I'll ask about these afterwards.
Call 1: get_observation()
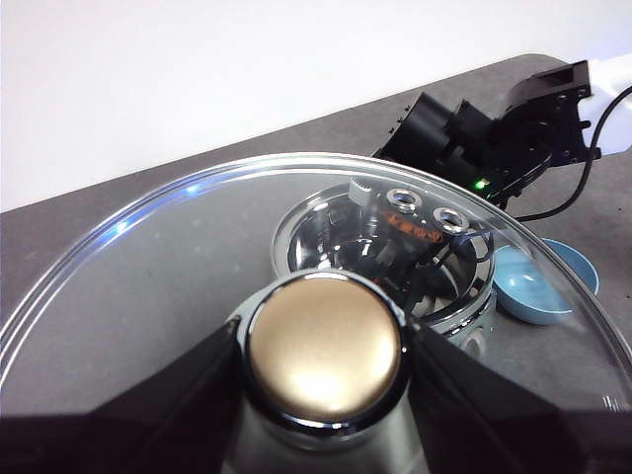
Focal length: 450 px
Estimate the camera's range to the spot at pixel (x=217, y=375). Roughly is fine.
It's about 0.10 m away.
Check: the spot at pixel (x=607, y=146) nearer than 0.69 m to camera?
yes
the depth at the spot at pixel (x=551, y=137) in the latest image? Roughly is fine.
It's about 0.35 m away.
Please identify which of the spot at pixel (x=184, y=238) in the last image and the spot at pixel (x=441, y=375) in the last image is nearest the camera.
That's the spot at pixel (x=441, y=375) in the last image.
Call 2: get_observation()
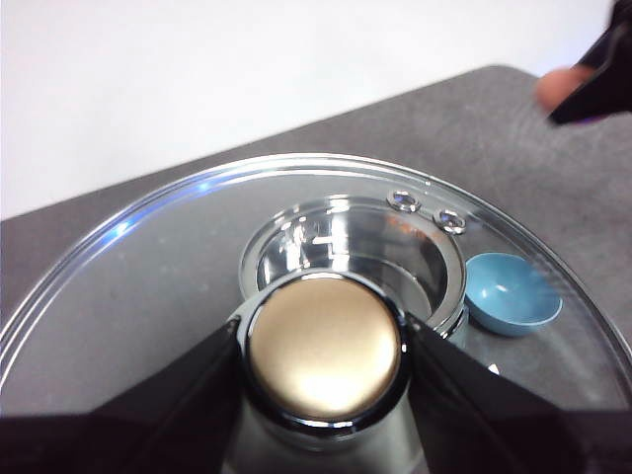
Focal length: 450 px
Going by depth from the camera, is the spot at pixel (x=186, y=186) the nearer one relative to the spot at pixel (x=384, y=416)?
no
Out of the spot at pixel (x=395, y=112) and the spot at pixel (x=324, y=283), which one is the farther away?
The spot at pixel (x=395, y=112) is more distant.
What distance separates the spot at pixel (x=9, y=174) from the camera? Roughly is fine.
0.74 m from the camera.
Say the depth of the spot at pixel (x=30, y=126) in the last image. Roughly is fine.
Around 0.71 m.
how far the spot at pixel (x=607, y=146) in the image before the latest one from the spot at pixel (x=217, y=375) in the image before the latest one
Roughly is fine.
My estimate is 0.38 m.
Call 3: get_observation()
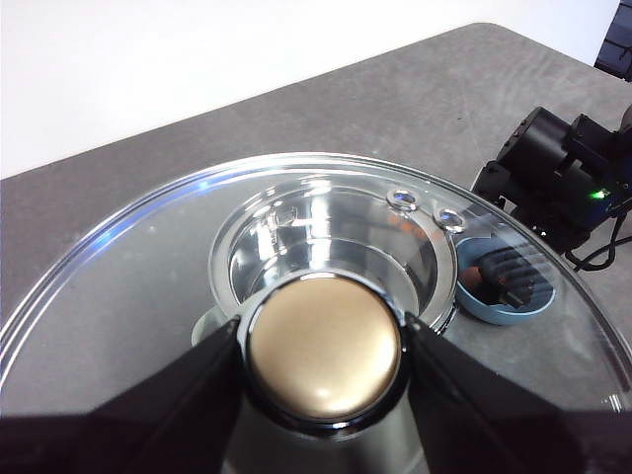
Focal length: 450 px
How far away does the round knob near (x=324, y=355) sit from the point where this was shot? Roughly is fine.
Its depth is about 0.10 m.
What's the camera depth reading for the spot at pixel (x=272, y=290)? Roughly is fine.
Estimated at 0.11 m.
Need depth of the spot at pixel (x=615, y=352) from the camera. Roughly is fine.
Maybe 0.16 m.
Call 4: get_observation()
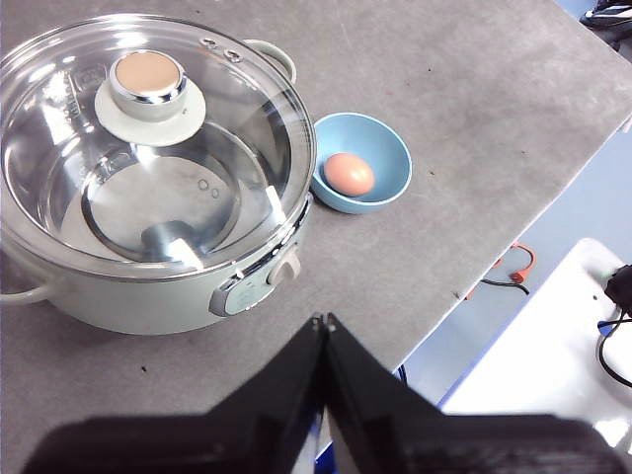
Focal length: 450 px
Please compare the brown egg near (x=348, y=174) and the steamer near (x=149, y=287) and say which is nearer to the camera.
The steamer is nearer the lens.
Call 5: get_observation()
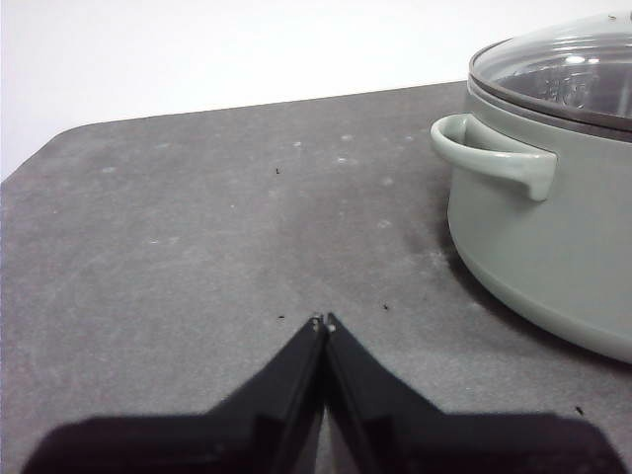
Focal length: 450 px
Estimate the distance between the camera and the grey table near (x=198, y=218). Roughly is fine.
The grey table near (x=198, y=218) sits about 0.44 m away.
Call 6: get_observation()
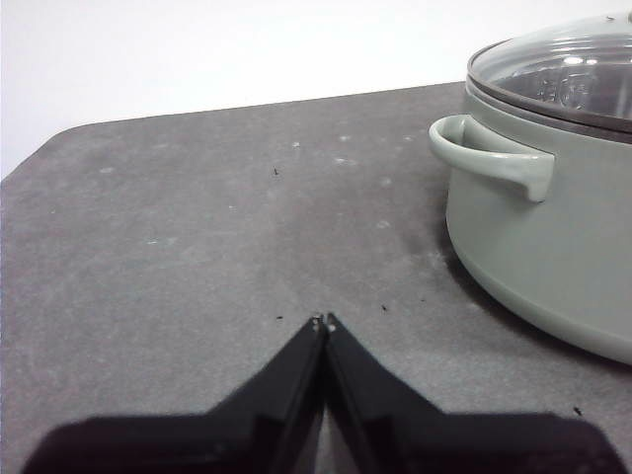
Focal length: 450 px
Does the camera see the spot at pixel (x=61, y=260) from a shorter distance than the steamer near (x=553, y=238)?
no
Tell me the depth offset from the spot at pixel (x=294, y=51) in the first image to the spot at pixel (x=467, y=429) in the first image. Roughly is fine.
Just about -0.78 m.
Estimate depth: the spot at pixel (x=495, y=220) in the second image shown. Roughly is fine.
Its depth is about 0.21 m.
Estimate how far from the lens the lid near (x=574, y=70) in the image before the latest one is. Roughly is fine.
I'd estimate 0.35 m.
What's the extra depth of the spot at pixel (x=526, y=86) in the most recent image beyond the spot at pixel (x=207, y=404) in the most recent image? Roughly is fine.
My estimate is 0.07 m.
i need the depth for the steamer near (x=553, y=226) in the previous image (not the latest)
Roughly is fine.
About 0.22 m from the camera.
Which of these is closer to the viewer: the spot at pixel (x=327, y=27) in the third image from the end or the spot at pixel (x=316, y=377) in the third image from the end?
The spot at pixel (x=316, y=377) in the third image from the end sits closer.
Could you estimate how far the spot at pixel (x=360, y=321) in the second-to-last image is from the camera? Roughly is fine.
Estimated at 0.30 m.
